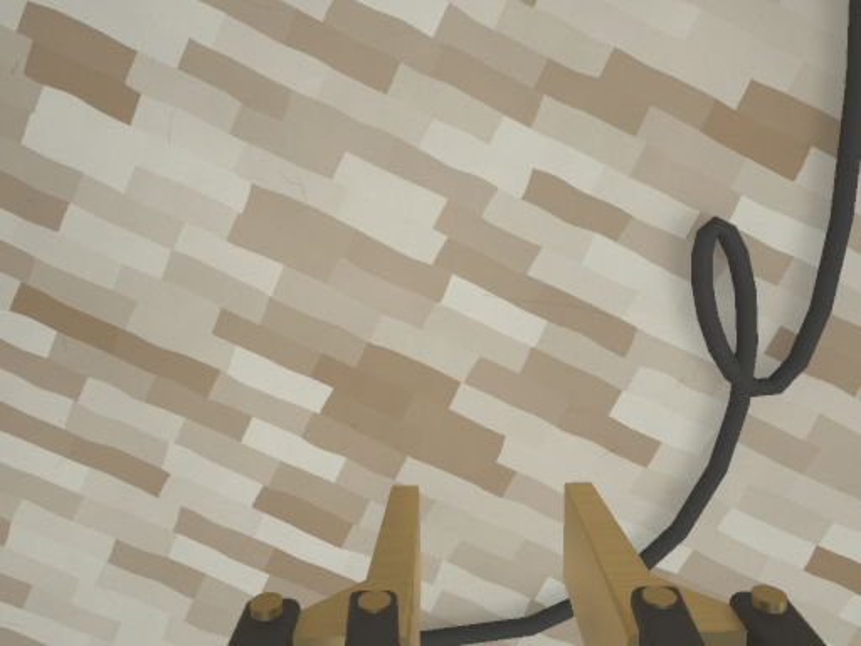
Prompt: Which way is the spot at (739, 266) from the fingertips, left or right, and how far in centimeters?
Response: Right by 8.0 cm

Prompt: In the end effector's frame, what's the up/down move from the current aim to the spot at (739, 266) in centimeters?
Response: Up by 4.4 cm

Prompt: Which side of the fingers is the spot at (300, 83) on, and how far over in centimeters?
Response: Left by 5.2 cm

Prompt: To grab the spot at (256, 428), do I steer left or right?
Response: Left

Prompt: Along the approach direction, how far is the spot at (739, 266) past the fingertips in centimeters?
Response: 8.1 cm

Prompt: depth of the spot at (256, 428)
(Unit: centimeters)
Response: 23.1 cm

